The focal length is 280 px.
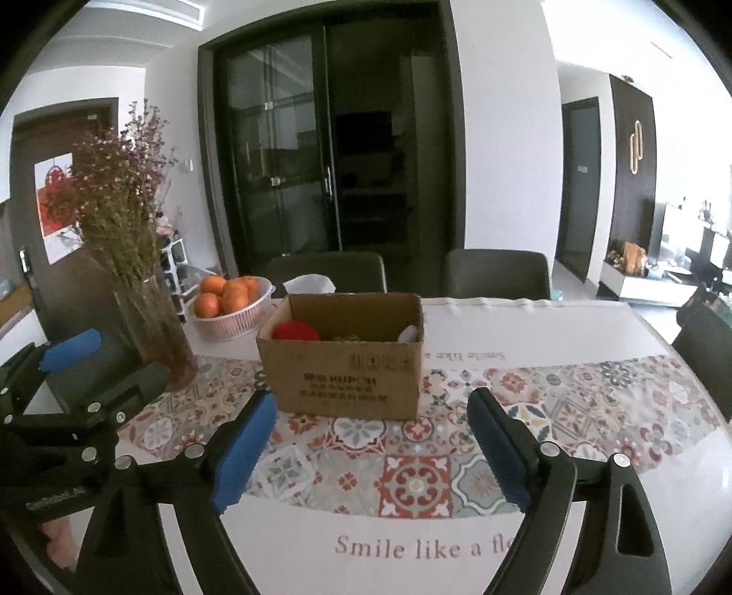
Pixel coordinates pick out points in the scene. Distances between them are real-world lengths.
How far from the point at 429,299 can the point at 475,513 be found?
0.57m

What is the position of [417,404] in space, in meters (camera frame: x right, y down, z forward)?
(0.068, 0.130, 0.392)

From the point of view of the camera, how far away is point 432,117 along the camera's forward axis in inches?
52.34

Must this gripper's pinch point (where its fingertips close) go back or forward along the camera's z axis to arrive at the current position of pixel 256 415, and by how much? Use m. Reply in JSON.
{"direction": "back", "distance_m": 0.029}

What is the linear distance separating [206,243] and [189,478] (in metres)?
1.99

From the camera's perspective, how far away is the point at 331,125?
1.32 metres

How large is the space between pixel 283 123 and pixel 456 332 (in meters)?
1.54

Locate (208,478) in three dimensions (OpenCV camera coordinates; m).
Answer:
(-0.048, 0.049, 0.063)

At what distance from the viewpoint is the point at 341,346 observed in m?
0.35

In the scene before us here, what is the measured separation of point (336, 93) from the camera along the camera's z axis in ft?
4.21

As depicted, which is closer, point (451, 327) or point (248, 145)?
point (451, 327)

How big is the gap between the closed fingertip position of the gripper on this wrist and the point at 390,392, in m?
0.27

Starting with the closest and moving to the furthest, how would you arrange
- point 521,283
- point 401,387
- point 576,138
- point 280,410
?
point 401,387, point 280,410, point 521,283, point 576,138

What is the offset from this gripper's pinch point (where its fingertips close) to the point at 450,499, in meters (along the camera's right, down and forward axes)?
(0.102, 0.199, 0.166)

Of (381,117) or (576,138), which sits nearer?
(381,117)

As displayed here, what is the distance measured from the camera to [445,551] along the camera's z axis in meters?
0.23

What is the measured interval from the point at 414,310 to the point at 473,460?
10.25 inches

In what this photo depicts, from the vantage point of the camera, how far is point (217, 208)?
1.54 metres

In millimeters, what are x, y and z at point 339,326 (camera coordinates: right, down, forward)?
(-55, 19, 506)

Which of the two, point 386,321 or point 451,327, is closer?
point 386,321

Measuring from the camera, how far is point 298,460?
14.28 inches

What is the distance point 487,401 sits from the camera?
102mm

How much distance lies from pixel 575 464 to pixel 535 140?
5.456ft

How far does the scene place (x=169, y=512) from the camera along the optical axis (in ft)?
0.83

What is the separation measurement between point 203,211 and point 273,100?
33.22 inches

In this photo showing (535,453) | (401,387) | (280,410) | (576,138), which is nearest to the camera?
(535,453)

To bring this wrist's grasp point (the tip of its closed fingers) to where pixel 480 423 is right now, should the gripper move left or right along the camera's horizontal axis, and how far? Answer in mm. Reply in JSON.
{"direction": "right", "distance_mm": 44}
